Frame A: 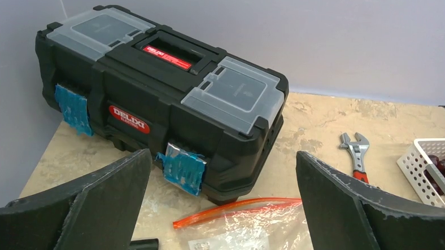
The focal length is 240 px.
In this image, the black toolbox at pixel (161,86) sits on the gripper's left.
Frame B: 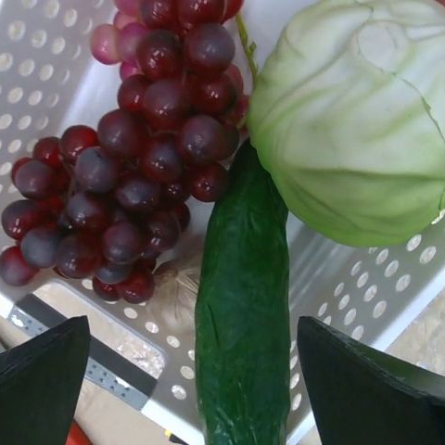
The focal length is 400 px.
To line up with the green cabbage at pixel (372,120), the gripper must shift right.
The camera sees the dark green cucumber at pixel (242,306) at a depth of 176 mm.
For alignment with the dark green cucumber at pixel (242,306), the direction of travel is right.
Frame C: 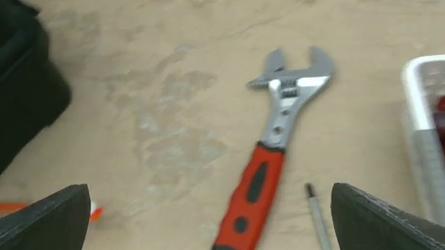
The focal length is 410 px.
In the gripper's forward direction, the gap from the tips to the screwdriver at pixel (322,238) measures 88 mm.
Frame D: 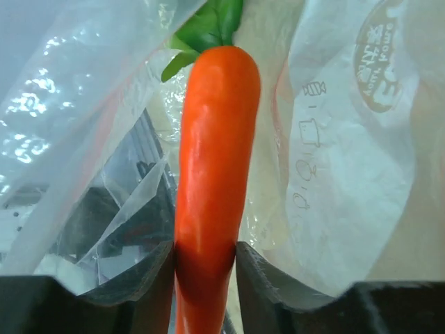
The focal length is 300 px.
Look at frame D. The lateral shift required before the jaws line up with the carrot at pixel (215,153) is 5 mm right.
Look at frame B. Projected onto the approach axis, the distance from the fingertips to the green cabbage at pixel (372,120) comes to 33 mm.
